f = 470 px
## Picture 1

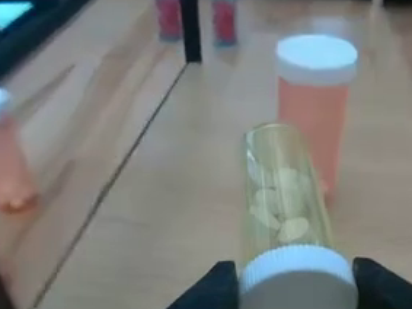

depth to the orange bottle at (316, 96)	15 cm
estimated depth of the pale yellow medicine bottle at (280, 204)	12 cm
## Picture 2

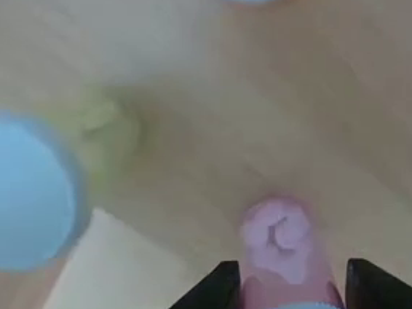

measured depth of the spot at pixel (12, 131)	7 cm
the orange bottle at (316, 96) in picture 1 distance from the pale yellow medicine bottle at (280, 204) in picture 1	5 cm
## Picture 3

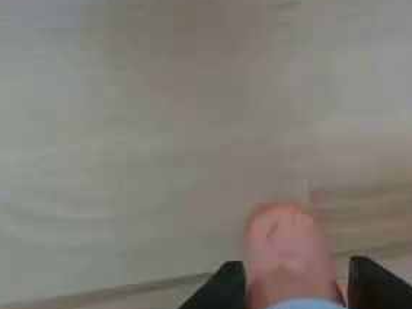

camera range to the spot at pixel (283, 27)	12 cm
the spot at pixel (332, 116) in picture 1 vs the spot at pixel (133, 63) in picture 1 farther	The spot at pixel (133, 63) in picture 1
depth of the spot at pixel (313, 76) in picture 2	12 cm
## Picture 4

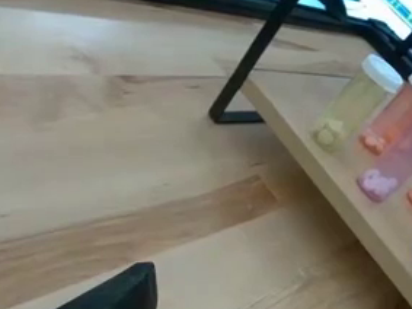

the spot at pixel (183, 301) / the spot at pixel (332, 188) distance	12 cm
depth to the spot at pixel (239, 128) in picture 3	12 cm
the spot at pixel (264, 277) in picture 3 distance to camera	10 cm
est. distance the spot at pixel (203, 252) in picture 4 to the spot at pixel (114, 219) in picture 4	5 cm
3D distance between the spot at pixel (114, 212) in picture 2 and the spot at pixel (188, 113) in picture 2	4 cm
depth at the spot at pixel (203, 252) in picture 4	25 cm
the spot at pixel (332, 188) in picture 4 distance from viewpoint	28 cm
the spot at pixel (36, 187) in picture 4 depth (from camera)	23 cm
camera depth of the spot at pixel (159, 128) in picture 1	23 cm
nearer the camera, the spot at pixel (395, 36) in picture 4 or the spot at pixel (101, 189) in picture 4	The spot at pixel (101, 189) in picture 4
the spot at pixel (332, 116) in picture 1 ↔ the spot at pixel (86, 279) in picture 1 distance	10 cm
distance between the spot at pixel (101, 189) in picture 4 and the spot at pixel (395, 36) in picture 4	64 cm
